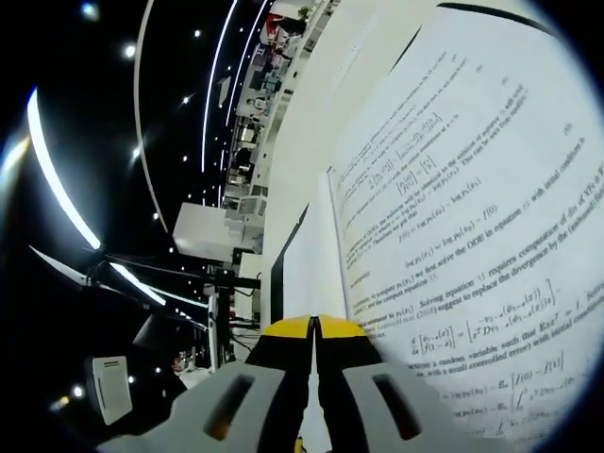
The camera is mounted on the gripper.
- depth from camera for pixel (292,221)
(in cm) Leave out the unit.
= 31.2
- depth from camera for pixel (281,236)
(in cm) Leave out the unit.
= 37.2
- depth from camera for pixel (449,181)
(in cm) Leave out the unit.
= 6.1
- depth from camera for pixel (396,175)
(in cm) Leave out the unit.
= 9.1
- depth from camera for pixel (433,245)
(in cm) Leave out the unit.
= 6.6
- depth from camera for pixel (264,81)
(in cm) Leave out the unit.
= 406.4
